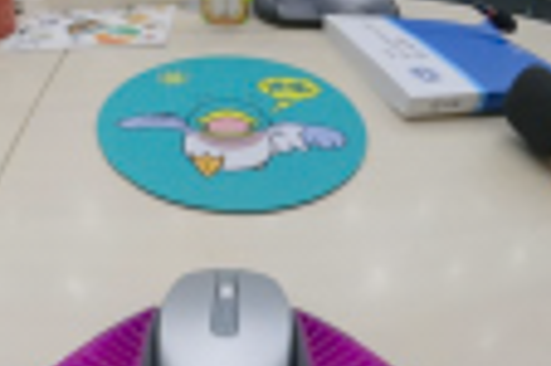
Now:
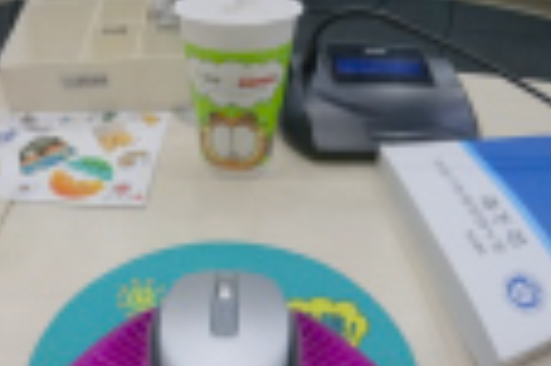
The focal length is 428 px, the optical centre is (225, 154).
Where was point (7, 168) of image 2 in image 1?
[58, 35]
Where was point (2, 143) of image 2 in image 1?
[49, 25]
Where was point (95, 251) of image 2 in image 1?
[136, 64]
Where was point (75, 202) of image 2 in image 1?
[116, 46]
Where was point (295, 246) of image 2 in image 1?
[269, 60]
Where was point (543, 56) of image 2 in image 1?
hidden
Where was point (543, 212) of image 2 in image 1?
[444, 48]
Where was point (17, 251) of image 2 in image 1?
[78, 69]
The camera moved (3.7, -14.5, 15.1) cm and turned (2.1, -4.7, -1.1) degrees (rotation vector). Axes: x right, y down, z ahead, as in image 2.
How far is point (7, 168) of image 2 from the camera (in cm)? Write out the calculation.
Same point in image 1: (58, 35)
Lens distortion: too large to triangulate
Estimated depth ~ 35.9 cm
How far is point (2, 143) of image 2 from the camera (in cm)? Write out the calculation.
Same point in image 1: (49, 25)
Lens distortion: too large to triangulate
Estimated depth ~ 39.2 cm
